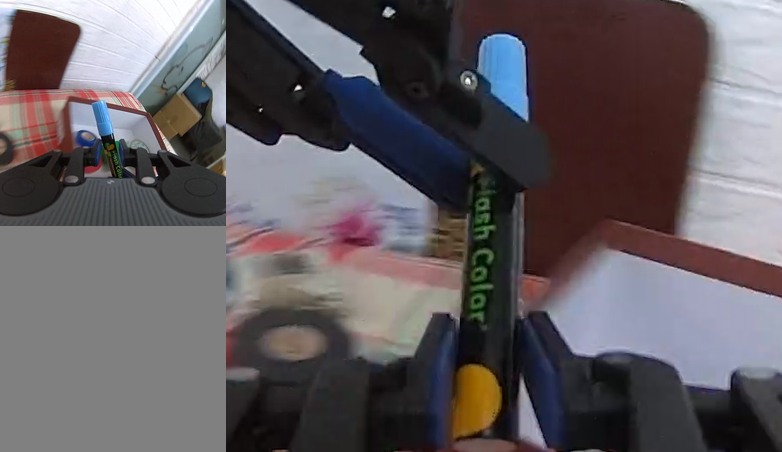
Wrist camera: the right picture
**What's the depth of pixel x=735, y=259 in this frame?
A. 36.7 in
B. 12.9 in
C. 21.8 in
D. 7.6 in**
B

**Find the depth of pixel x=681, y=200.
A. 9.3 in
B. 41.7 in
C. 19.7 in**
C

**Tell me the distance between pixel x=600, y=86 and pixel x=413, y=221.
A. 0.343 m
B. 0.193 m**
B

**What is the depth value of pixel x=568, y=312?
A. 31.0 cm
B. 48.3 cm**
A

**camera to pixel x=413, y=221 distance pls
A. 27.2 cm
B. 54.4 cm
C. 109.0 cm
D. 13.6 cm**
B

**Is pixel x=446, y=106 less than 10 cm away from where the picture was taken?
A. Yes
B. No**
B

